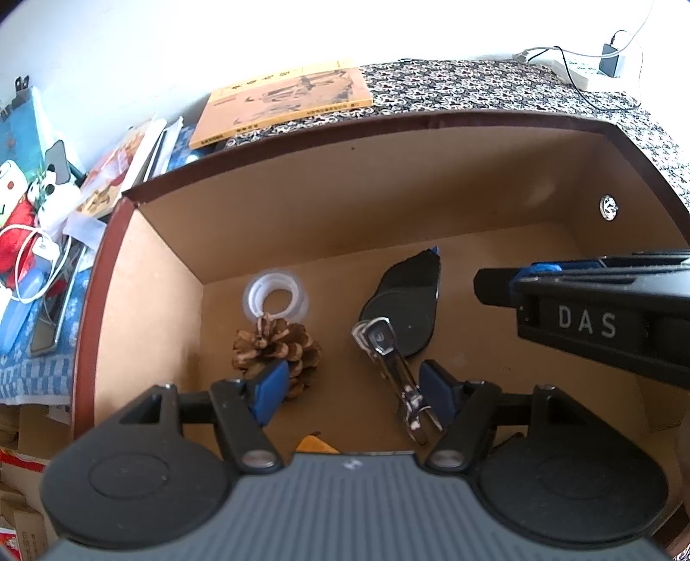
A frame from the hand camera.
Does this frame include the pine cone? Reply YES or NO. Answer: YES
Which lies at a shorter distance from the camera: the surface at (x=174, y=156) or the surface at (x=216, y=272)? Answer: the surface at (x=216, y=272)
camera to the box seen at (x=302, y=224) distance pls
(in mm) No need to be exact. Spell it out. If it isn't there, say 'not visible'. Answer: one hundred ninety-nine millimetres
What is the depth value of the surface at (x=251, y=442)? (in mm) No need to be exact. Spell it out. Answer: sixty-five millimetres
